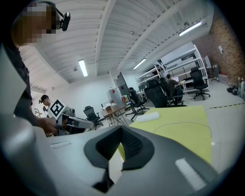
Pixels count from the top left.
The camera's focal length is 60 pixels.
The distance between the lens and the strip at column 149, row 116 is 50.8 cm.
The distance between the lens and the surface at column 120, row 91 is 260.6 cm.
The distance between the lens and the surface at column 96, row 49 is 149.3 cm.
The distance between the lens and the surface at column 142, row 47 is 226.4 cm.
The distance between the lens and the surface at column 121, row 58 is 282.8 cm.
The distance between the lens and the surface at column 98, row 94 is 320.3 cm.
